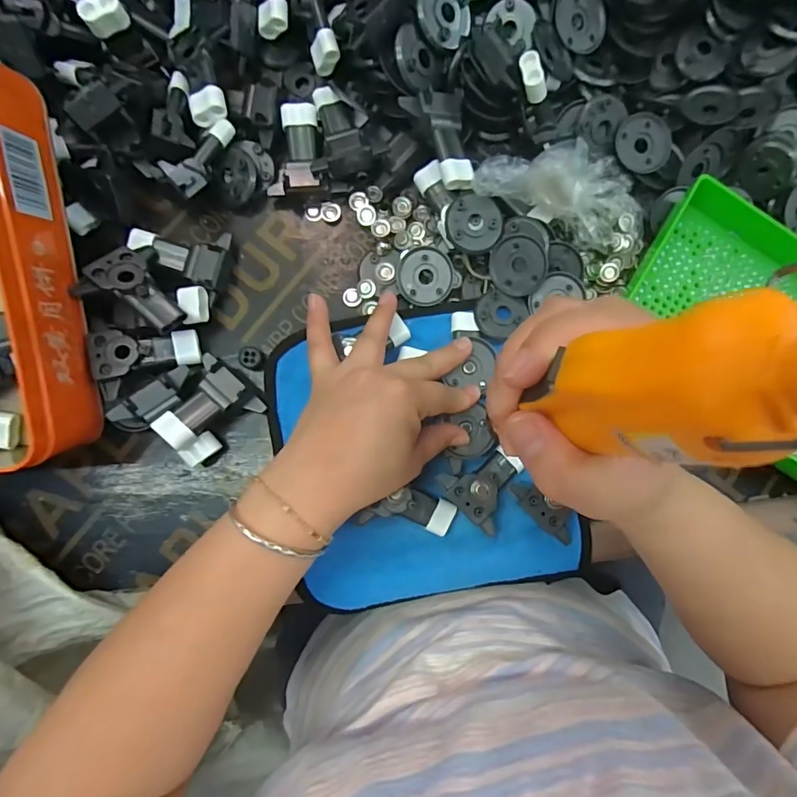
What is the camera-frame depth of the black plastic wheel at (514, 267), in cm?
34.0
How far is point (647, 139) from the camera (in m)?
0.345
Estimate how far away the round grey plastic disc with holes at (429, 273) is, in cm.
34.9
